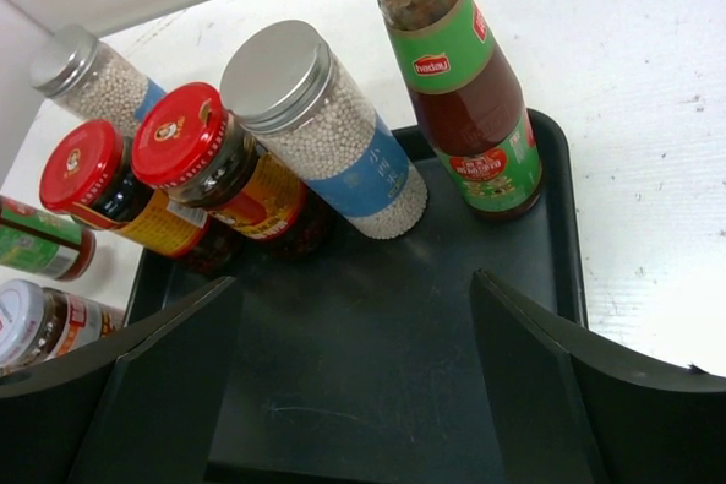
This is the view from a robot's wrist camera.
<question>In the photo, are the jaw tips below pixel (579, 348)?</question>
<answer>No.</answer>
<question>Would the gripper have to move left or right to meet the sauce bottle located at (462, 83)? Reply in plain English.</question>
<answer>Horizontally, the sauce bottle located at (462, 83) is offset from the gripper to the right.</answer>
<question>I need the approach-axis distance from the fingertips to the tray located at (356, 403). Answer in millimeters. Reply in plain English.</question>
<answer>Projected onto the approach axis, the distance from the fingertips to the tray located at (356, 403) comes to 26 mm.</answer>
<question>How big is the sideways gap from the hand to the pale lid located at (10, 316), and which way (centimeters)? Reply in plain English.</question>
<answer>The TCP must translate sideways to align with the pale lid located at (10, 316), by 24.5 cm to the left.</answer>
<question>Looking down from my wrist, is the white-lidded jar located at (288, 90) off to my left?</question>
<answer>yes</answer>
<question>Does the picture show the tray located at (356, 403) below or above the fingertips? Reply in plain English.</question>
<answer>In the picture, the tray located at (356, 403) is below the fingertips.</answer>
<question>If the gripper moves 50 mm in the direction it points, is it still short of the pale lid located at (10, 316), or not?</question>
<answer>yes</answer>
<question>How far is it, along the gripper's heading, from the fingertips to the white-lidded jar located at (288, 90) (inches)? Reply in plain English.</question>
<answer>Along where the gripper points, the separation between its tips and the white-lidded jar located at (288, 90) is 4.0 in.</answer>
